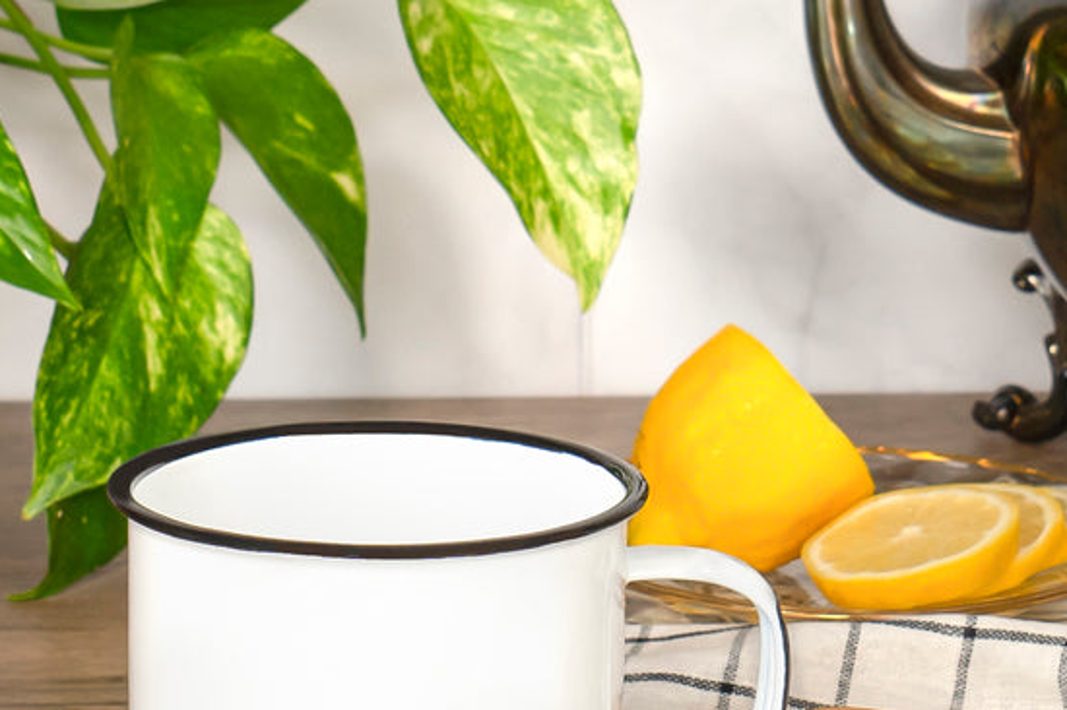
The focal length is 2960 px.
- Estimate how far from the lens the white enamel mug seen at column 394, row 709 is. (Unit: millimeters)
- 473 mm
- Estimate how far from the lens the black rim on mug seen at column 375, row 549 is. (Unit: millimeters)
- 465 mm
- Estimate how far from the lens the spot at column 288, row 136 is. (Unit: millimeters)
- 715 mm
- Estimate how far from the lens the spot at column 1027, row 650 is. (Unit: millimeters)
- 618 mm
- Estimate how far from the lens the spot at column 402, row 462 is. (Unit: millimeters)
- 529 mm
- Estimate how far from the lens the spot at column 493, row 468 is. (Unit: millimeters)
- 526 mm
